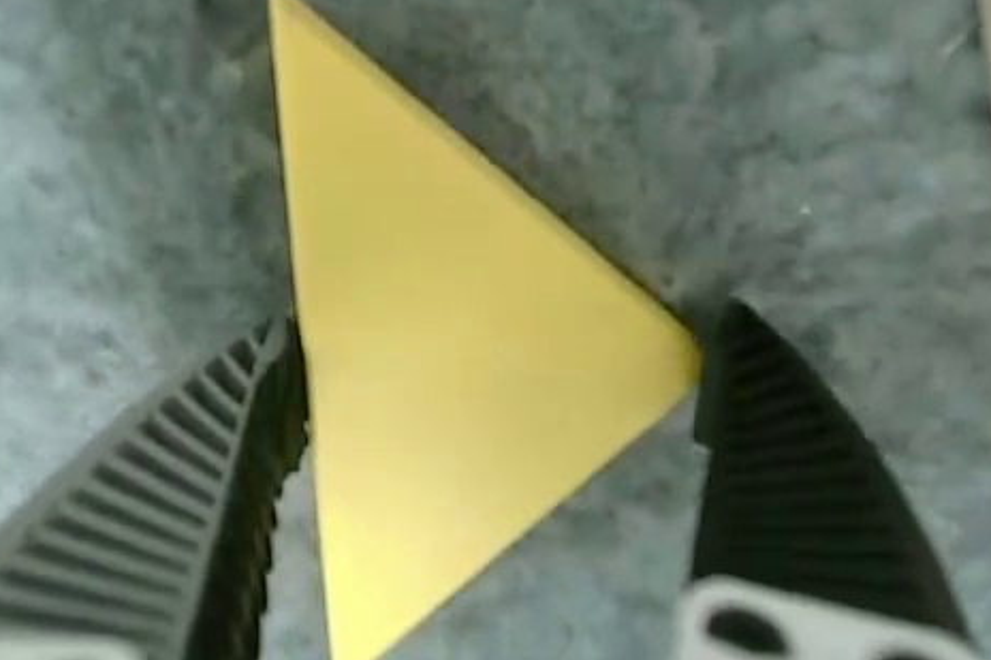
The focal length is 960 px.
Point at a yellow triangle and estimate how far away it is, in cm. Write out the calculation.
Location: (485, 357)
Edge pixels: (304, 337), (655, 303)
Size in pixels = sqrt((655 - 304)^2 + (337 - 303)^2) = 353 px
Real size ≈ 4.1 cm
Depth = focal length * real size / size in pixels = 960 * 4.1 / 353 = 11.2 cm
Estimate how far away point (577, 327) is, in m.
0.111
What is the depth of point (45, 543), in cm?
8.6
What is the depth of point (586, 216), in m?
0.111
